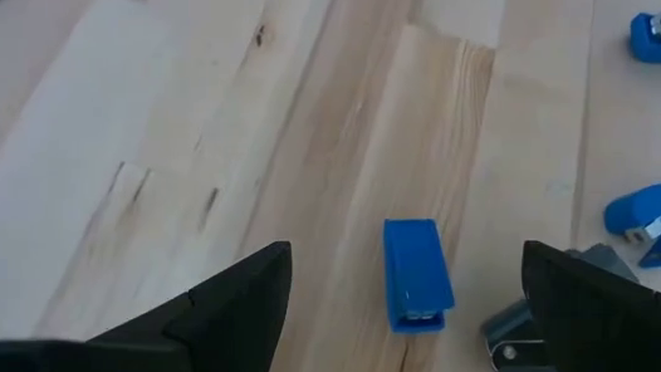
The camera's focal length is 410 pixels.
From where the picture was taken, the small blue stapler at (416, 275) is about 5 inches away.
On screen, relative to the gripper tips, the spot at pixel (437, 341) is lower.
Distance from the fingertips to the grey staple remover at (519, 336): 2 inches.
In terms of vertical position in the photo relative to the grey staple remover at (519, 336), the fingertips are further up.
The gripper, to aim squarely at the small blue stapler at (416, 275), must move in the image down.
